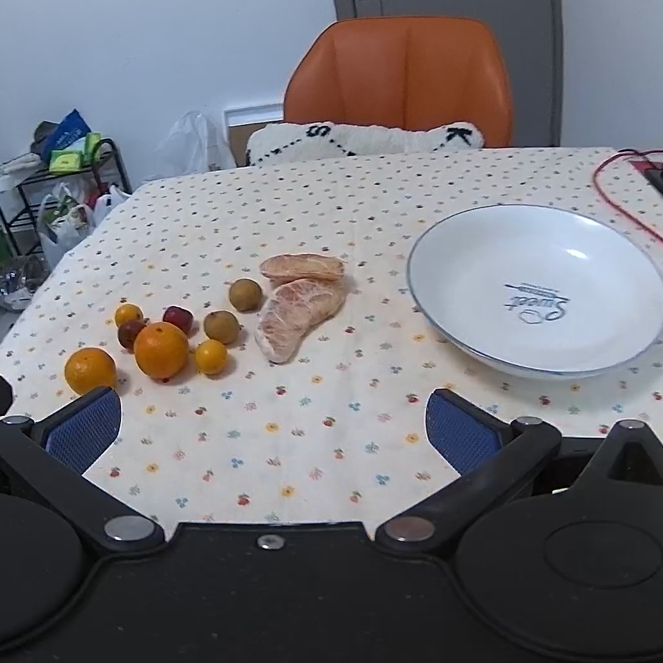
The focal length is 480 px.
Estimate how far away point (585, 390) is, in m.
0.26
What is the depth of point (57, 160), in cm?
180.2
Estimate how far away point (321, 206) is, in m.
0.53
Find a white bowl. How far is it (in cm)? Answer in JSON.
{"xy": [539, 291], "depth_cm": 33.8}
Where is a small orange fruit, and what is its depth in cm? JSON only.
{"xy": [162, 346], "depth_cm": 33.4}
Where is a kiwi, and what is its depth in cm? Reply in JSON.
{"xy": [244, 294], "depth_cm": 38.8}
